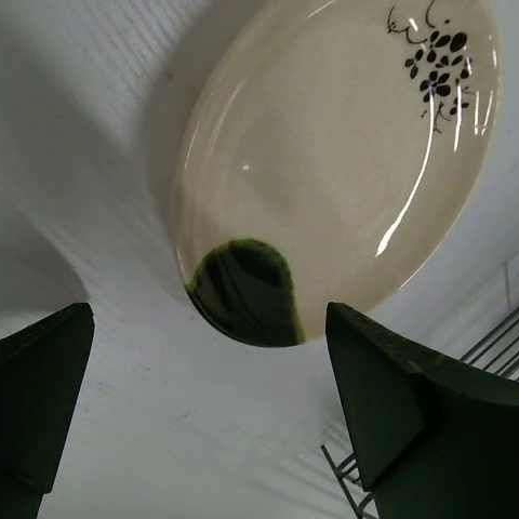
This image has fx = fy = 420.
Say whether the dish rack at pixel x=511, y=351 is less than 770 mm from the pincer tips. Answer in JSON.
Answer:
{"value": true}
